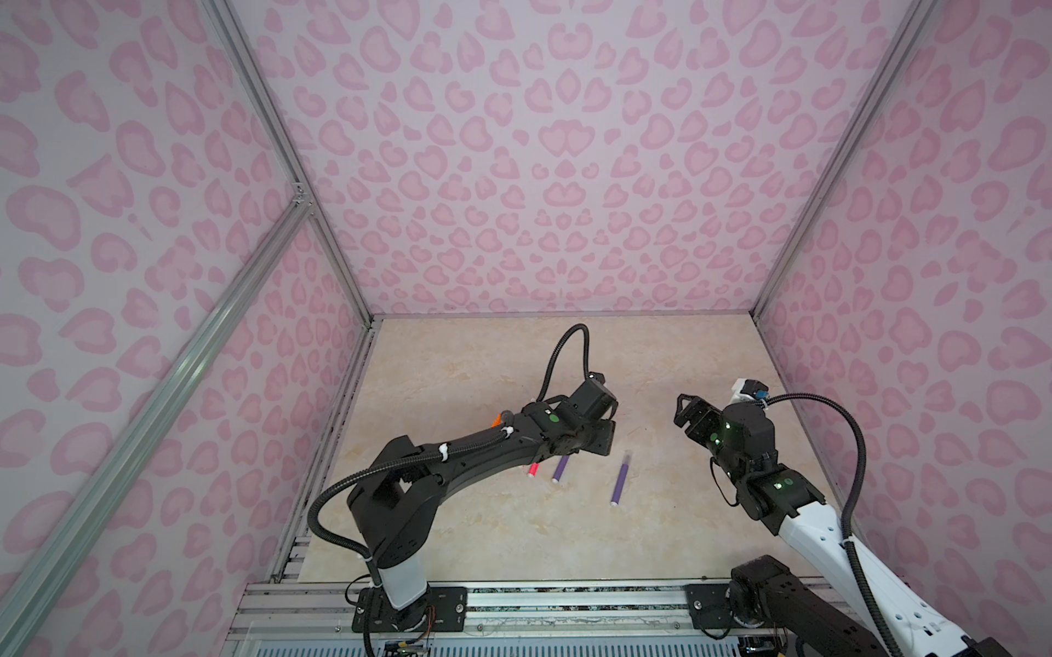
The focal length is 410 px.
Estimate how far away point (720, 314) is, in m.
1.244
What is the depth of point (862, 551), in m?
0.483
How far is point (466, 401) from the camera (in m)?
1.043
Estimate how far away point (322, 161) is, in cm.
90.7
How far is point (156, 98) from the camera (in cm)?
61.0
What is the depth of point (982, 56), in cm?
63.6
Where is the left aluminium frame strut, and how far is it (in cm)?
(299, 203), 91.5 cm
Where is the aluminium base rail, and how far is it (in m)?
(318, 611), 0.764 m
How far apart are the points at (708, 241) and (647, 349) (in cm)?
32.4
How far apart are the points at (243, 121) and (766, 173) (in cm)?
108.8
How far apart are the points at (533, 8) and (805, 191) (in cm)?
72.1
